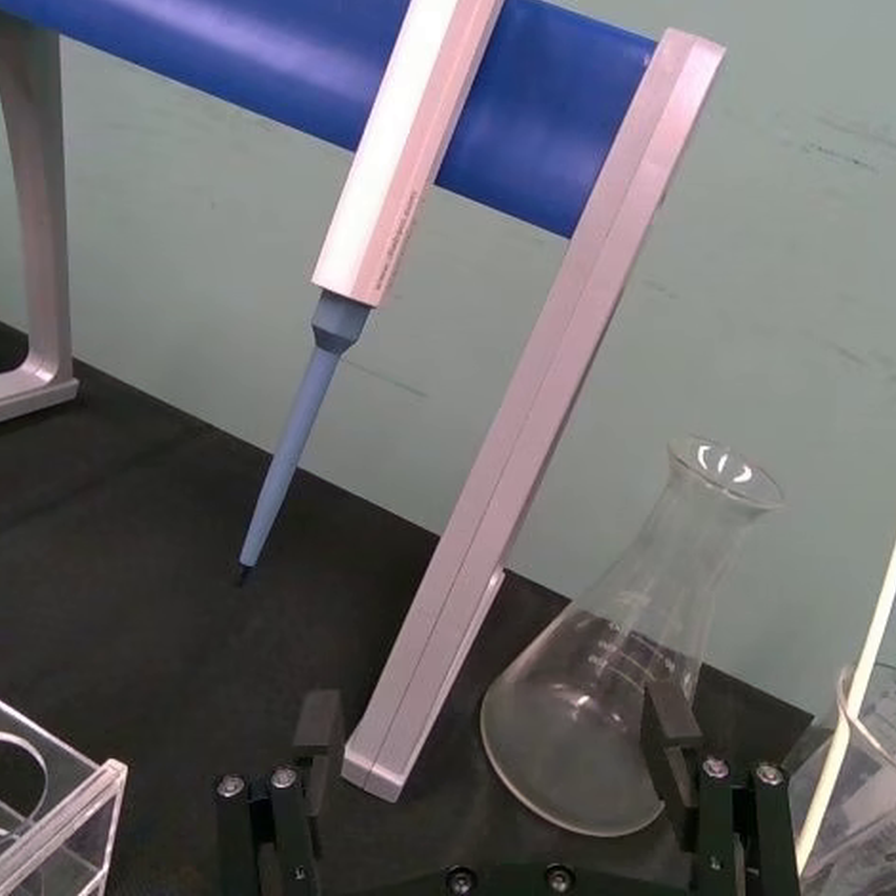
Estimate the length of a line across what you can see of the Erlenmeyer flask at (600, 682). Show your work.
Actual size ≈ 15.7 cm
Opposite edges: (547, 818), (696, 439)
Apparent size = √((696 - 547)² + (818 - 439)²) = 407 px
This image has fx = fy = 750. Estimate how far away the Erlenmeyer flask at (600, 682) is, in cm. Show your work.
Depth = focal length · actual size / apparent size = 750 · 15.7 / 407 = 28.9 cm
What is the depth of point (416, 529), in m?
0.452
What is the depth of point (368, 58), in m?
0.254
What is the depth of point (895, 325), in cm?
56.7
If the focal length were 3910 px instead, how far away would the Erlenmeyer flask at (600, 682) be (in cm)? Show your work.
Depth = focal length · actual size / apparent size = 3910 · 15.7 / 407 = 150.8 cm
